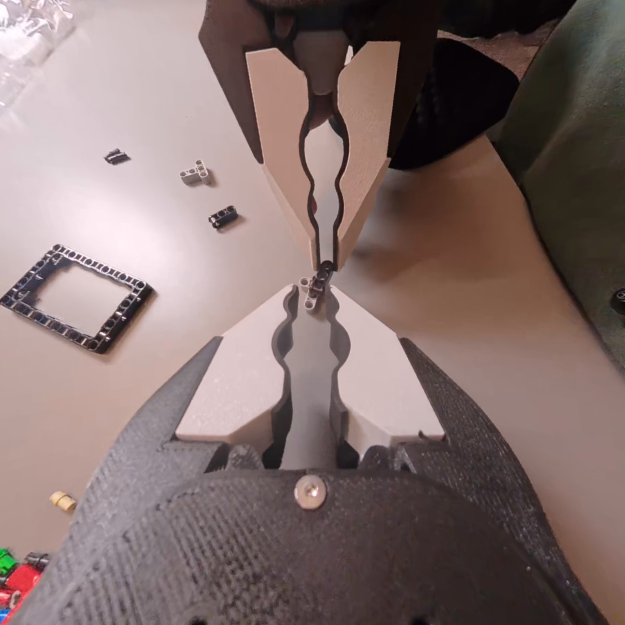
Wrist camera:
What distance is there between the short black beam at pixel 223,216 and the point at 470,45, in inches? Looks like 13.1 in.
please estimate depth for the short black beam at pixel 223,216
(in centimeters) Depth: 20.8 cm.
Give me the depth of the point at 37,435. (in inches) The camera is 6.2 in from the point at 37,435.
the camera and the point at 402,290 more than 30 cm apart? no
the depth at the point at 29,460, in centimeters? It's about 15.1 cm away.
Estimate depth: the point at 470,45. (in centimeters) Roughly 28.5 cm from the viewpoint.
